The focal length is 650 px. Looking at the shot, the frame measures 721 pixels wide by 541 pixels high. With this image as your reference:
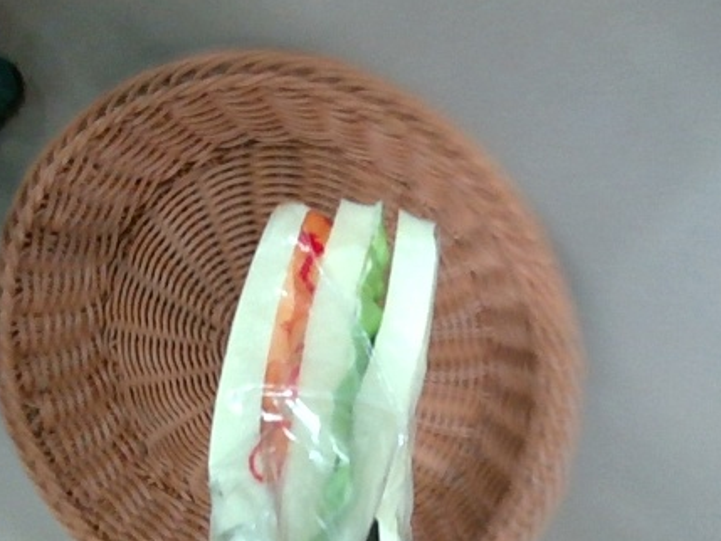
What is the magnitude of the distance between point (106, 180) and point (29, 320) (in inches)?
3.30

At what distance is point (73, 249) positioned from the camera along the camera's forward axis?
0.35 metres

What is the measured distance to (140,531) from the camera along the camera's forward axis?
1.173ft

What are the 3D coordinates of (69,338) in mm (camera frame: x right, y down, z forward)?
(-158, 37, 360)

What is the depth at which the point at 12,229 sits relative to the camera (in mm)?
327

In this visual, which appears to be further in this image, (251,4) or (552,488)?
(251,4)

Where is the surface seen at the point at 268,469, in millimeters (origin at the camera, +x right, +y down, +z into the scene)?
(-20, 44, 142)

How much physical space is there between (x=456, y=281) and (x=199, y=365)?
0.491 ft

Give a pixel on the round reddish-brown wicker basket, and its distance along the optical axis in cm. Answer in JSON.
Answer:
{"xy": [115, 298], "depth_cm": 36.7}

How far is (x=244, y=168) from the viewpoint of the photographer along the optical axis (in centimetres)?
33.8

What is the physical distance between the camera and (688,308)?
0.30 meters

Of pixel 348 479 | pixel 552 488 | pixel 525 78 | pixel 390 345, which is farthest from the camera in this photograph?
pixel 525 78

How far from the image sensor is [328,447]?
0.479 feet

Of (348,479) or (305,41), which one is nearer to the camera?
(348,479)

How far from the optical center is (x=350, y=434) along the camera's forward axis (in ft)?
0.49

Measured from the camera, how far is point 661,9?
0.29 meters

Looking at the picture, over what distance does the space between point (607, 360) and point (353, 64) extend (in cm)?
19.4

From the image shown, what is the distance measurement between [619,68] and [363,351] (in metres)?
0.21
